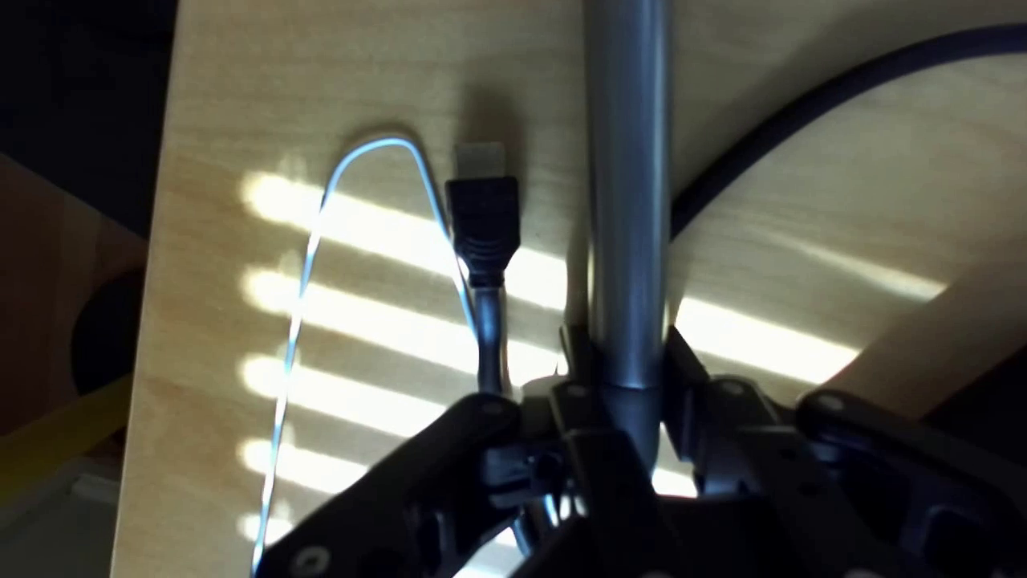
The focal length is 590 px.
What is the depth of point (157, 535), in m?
0.20
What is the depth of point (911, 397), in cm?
18.5
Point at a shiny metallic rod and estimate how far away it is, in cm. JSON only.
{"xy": [626, 25], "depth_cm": 13.1}
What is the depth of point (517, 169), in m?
0.17
